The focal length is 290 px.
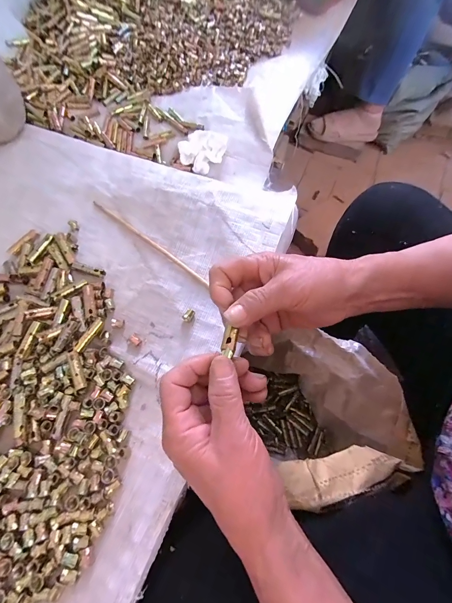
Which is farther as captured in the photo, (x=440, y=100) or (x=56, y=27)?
(x=440, y=100)

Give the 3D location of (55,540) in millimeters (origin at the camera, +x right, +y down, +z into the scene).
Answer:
(-145, 203, 247)

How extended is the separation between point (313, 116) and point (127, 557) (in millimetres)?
1235

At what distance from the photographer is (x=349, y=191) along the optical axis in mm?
1017

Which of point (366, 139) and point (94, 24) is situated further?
point (366, 139)

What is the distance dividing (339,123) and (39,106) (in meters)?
0.93

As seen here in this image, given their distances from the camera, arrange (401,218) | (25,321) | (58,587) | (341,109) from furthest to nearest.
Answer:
(341,109) > (401,218) > (25,321) > (58,587)

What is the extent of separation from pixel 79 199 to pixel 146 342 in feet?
0.74

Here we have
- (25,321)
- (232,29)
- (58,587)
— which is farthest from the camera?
(232,29)

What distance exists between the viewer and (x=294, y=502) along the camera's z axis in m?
0.30

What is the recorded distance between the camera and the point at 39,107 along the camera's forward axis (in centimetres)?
47.8

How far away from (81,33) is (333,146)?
85.6 centimetres

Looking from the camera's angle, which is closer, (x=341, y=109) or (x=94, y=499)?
(x=94, y=499)

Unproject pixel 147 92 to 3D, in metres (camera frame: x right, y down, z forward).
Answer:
(-0.132, -0.353, 0.489)

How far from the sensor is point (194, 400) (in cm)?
22.0

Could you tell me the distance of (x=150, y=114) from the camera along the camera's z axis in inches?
18.24

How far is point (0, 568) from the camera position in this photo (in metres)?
0.24

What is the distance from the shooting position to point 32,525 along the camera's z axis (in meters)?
0.25

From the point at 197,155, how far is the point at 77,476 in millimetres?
415

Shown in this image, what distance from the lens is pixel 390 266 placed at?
25.2 centimetres

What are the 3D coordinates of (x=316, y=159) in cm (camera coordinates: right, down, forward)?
(33.5, -52.9, 107.9)

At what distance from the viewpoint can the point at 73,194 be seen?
0.40 m

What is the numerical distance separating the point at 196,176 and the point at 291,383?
370mm
